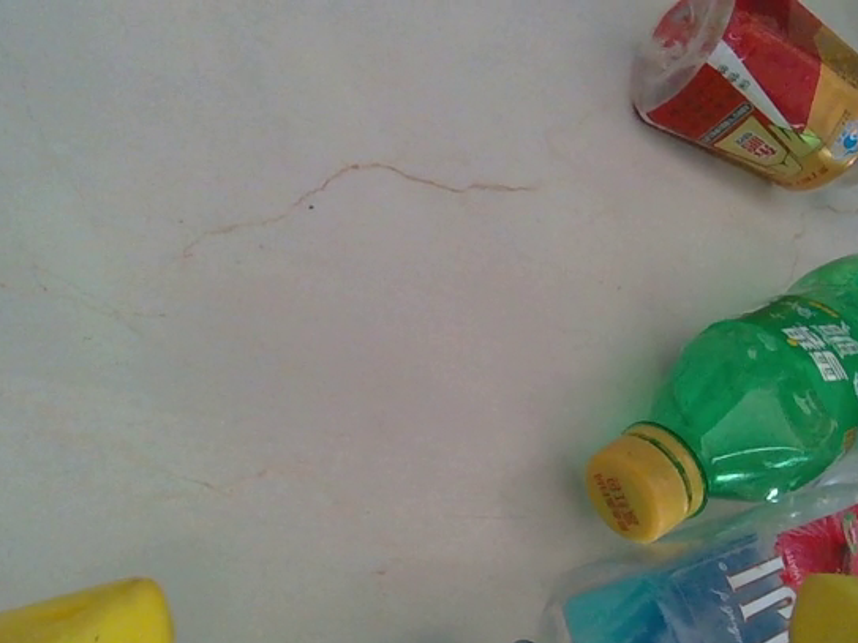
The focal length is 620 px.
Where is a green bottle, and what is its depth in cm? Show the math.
Pixel: (781, 386)
Edges: (714, 325), (827, 467)
Size in pixels = √((827 − 714)² + (467 − 325)²) = 181 px
True size ≈ 5.5 cm
Depth = focal length × true size ÷ size in pixels = 620 × 5.5 ÷ 181 = 18.8 cm
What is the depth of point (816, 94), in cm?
24.6
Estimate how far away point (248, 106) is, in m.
0.193
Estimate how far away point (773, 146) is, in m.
0.261
